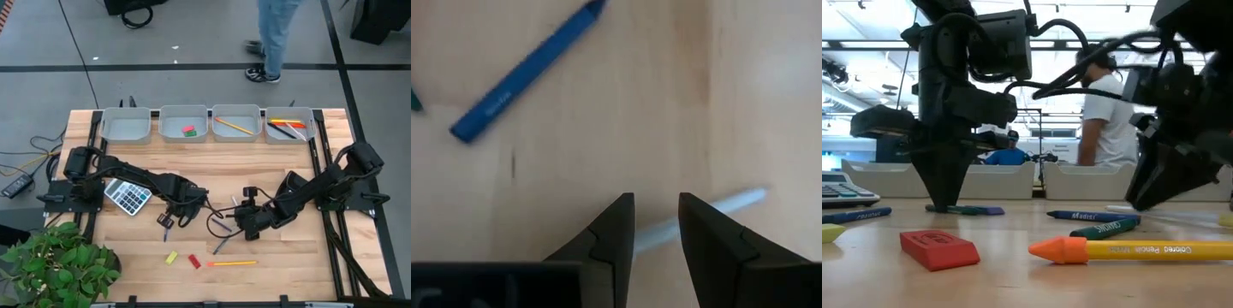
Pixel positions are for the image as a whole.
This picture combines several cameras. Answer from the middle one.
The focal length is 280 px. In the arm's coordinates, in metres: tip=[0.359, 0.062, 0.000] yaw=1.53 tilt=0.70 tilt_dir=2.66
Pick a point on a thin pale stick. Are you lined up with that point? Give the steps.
Thin pale stick: at (730, 204)
Spot straight below the gripper: (651, 205)
Offset right in the image ≈ 0.041 m
Offset up in the image ≈ 0.002 m
Image right, in the arm's axes = (cos(yaw), sin(yaw)) = (cos(1.53), sin(1.53)) = (0.041, 0.999)
Image up, in the arm's axes = (-sin(yaw), cos(yaw)) = (-0.999, 0.041)
Move = offset right × image right + offset up × image up = 0.041 × (0.041, 0.999) + 0.002 × (-0.999, 0.041) = (0.000, 0.041) m
Goal = tip + move = (0.359, 0.062) + (0.000, 0.041) = (0.359, 0.103) m
Distance to move = √(0.000² + 0.041²) = 0.041 m
Lined up (within 0.02 m)? 0.041 ≥ 0.02, so no
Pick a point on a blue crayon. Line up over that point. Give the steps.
Blue crayon: at (525, 73)
Spot straight below the gripper: (651, 205)
Offset right in the image ≈ -0.055 m
Offset up in the image ≈ 0.048 m
Image right, in the arm's axes = (cos(yaw), sin(yaw)) = (cos(1.53), sin(1.53)) = (0.041, 0.999)
Image up, in the arm's axes = (-sin(yaw), cos(yaw)) = (-0.999, 0.041)
Move = offset right × image right + offset up × image up = -0.055 × (0.041, 0.999) + 0.048 × (-0.999, 0.041) = (-0.050, -0.053) m
Goal = tip + move = (0.359, 0.062) + (-0.050, -0.053) = (0.309, 0.009) m
Distance to move = √((-0.050)² + (-0.053)²) = 0.073 m
Lined up before the move (within 0.02 m)? 0.073 ≥ 0.02, so no
